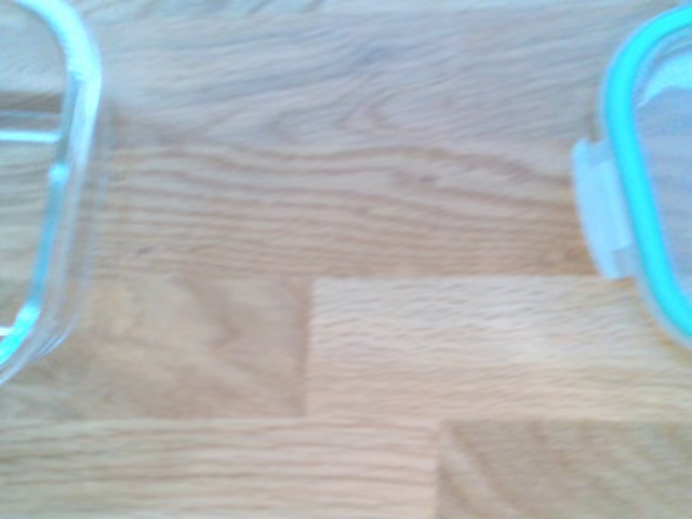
Pixel (x=97, y=26) is how far from the camera?
259 millimeters
Are the camera and pixel (x=534, y=282) more than 100 millimeters apart?
Yep
Compute the depth of pixel (x=619, y=401) in camera coordinates.
235 millimeters
camera to pixel (x=663, y=279) distance pls
224 millimeters
Tell me the distance from the camera to pixel (x=291, y=134).
252 millimeters
Quick one: depth of pixel (x=51, y=161)?
253 millimeters
how far away is pixel (x=156, y=268) from the camera in this shot
248 millimeters
